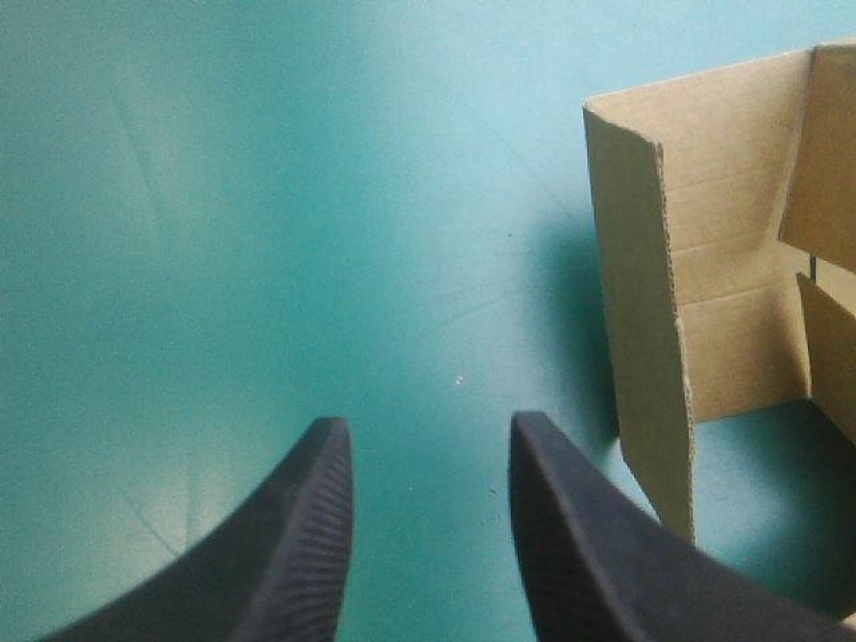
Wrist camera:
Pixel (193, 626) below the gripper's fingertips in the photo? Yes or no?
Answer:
yes
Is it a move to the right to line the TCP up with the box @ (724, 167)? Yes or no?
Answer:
yes
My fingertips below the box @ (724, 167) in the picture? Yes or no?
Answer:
yes
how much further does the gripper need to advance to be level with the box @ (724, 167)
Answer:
about 19.9 centimeters
